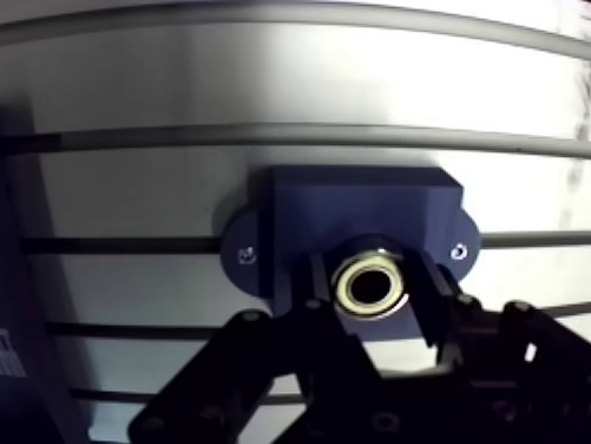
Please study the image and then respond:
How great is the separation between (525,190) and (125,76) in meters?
0.188

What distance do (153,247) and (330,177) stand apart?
89 mm

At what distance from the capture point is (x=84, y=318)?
0.211m

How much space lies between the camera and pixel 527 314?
12.5cm

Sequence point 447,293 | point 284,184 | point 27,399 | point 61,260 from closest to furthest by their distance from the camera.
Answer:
point 447,293 → point 284,184 → point 61,260 → point 27,399

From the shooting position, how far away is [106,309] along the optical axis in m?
0.210

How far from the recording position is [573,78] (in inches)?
7.01

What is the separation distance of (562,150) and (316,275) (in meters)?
0.144

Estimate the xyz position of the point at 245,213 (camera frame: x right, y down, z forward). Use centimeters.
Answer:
(-2.0, -0.4, 18.6)

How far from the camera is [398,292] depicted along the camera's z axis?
0.579 ft

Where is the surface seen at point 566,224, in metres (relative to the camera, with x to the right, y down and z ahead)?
(0.145, 0.001, 0.211)

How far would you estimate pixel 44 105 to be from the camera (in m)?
0.165

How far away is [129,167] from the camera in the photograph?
0.181m

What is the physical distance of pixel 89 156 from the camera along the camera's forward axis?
177mm

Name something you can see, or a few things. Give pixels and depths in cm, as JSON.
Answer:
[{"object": "blue housing", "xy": [353, 213], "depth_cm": 17.3}, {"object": "slotted table", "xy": [263, 84], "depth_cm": 17.1}, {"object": "bearing", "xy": [373, 288], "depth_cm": 17.9}]

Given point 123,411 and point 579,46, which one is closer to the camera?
point 579,46

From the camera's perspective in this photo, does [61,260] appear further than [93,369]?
No

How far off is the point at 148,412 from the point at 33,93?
0.144m
